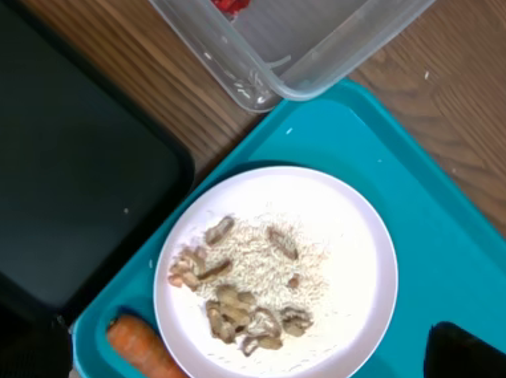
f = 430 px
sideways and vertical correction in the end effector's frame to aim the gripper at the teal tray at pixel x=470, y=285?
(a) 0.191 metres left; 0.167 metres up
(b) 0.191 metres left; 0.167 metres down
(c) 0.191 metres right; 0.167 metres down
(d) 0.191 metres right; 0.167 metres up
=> (c)
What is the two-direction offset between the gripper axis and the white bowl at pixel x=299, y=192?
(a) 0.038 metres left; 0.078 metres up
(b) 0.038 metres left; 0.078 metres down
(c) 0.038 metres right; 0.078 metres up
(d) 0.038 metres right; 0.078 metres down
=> (d)
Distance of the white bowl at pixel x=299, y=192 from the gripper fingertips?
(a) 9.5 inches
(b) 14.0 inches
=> (a)
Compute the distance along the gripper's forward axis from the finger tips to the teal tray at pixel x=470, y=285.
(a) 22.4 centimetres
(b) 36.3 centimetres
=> (a)
